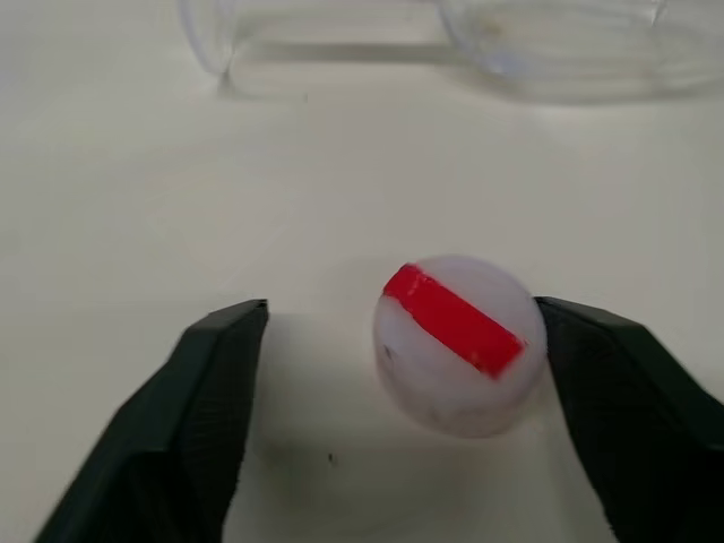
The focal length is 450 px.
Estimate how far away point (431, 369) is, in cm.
8.5
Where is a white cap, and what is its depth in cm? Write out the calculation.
Position in the image: (458, 343)
Endpoints: (376, 304), (535, 383)
Size in pixels = sqrt((535 - 376)^2 + (383 - 304)^2) = 178 px
Actual size ≈ 3.4 cm
Distance from the camera = focal length * actual size / size in pixels = 450 * 3.4 / 178 = 8.6 cm
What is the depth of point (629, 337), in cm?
7.1
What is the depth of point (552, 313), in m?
0.085
